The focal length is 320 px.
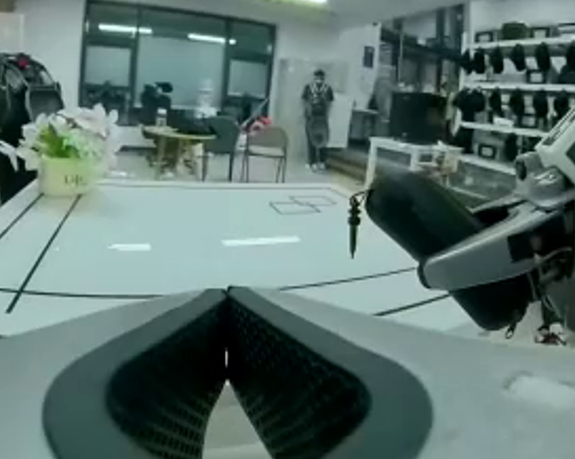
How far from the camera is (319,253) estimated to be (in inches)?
20.52

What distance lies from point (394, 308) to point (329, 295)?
0.081 meters

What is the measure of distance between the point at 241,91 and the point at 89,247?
176.36 inches

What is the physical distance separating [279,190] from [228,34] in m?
4.194

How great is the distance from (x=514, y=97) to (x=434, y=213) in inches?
133.83

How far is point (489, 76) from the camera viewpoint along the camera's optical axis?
2.834 metres

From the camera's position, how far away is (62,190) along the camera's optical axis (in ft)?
1.741

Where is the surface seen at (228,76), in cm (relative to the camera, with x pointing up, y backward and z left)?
(220.7, -420.5, 83.0)

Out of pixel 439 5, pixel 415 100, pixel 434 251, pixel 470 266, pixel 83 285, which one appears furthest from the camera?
pixel 439 5

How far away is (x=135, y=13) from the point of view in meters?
3.383

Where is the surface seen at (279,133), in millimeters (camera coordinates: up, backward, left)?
(1103, -3609, 80)

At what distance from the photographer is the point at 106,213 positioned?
51.8 centimetres

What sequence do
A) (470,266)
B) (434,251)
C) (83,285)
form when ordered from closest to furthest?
(470,266) < (434,251) < (83,285)

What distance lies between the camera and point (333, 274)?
0.463 meters

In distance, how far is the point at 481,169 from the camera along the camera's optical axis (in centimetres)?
316.5

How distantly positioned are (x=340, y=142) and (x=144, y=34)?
3.467 m

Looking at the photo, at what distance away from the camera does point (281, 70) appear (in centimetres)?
436.1

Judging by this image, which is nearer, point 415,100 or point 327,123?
point 415,100

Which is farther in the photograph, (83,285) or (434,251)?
(83,285)

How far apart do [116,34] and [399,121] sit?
3.890 m

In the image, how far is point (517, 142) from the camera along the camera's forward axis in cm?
283.4

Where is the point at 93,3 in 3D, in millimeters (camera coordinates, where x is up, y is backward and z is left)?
(3058, -3125, 2701)

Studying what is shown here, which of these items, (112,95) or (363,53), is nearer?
(112,95)
